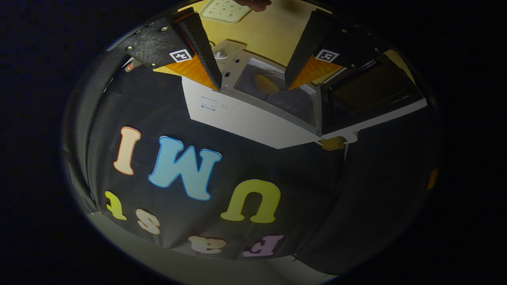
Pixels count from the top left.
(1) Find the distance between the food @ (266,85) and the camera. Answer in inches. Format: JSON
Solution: {"result_in": 14.9}
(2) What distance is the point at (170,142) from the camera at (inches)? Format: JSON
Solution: {"result_in": 21.2}
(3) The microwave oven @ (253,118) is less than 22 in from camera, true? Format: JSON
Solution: {"result": true}
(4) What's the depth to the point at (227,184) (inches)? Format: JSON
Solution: {"result_in": 23.4}
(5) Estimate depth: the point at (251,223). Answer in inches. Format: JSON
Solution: {"result_in": 22.9}
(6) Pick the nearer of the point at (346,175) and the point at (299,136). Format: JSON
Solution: {"result": "point at (299,136)"}
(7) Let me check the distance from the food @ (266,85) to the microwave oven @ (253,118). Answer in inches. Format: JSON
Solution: {"result_in": 6.2}
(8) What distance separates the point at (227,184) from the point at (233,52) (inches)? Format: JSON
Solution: {"result_in": 24.4}
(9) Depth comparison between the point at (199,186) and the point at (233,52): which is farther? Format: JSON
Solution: {"result": "point at (199,186)"}
